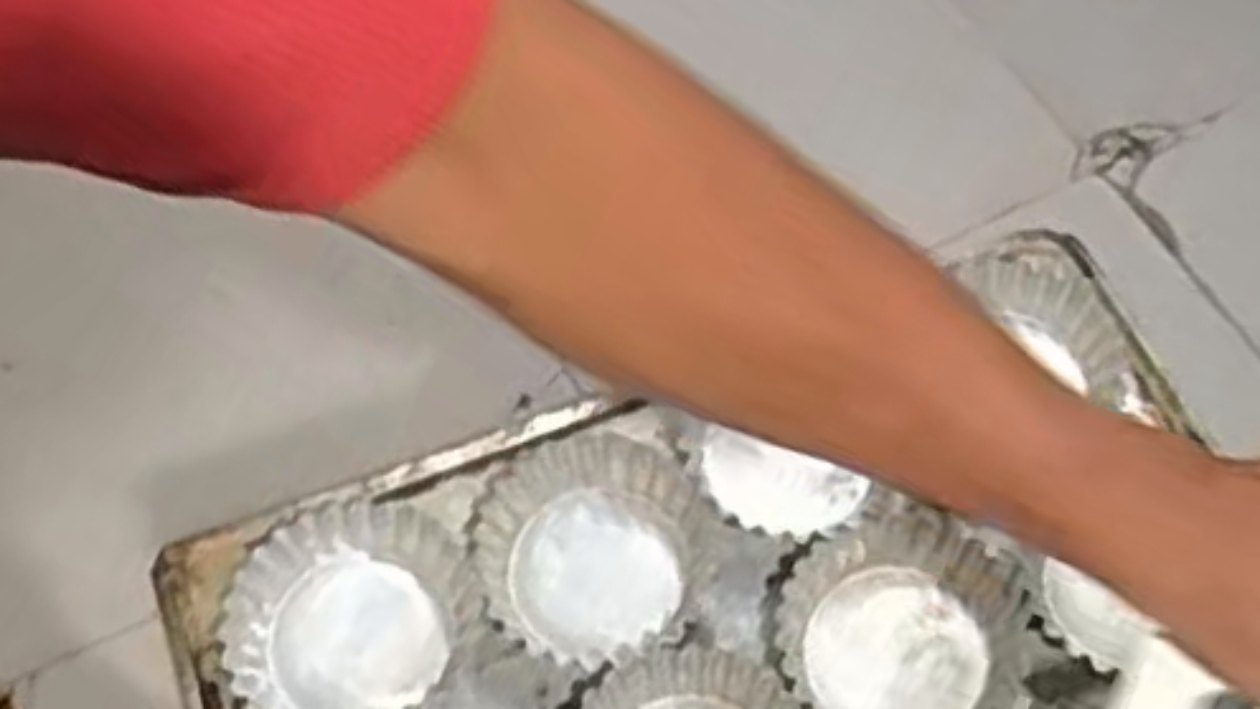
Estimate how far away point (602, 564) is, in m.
0.62
